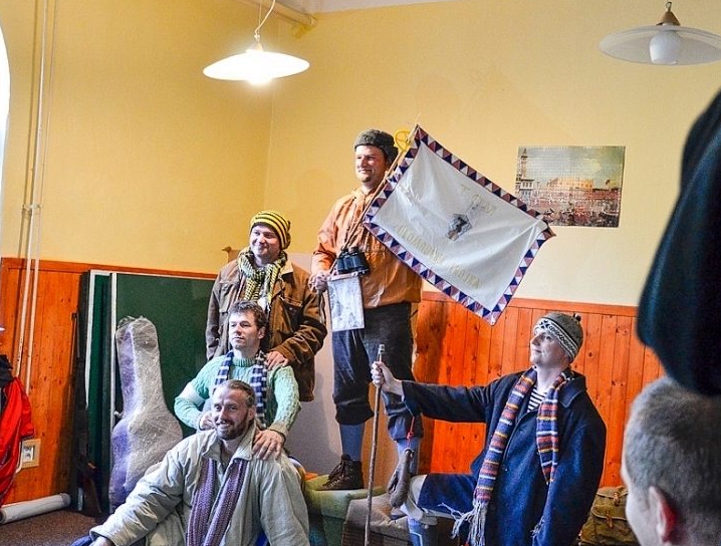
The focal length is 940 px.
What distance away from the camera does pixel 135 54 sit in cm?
314

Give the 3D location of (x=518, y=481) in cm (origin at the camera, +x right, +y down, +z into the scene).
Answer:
(39, 52, 235)

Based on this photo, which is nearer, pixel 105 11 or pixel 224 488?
pixel 224 488

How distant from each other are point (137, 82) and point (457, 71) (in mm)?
1067

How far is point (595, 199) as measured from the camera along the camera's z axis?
2615 mm

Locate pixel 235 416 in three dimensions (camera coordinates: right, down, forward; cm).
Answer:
(-34, 39, 255)

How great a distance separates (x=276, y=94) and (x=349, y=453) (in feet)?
3.75

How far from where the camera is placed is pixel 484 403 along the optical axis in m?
2.42

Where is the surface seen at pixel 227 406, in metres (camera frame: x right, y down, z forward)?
(-0.36, 0.36, 2.54)

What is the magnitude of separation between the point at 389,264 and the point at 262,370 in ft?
1.66

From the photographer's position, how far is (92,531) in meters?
2.56

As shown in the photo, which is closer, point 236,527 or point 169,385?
point 236,527

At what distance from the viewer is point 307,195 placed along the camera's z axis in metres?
3.04

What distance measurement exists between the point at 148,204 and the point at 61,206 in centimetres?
28

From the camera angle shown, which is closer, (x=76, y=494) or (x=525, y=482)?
(x=525, y=482)

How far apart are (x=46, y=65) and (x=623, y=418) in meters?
2.11

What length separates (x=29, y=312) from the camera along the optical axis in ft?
10.4

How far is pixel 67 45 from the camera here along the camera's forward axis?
10.2ft

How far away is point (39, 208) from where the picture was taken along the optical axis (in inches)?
123

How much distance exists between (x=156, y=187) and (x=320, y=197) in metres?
0.60

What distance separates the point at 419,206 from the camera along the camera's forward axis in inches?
104
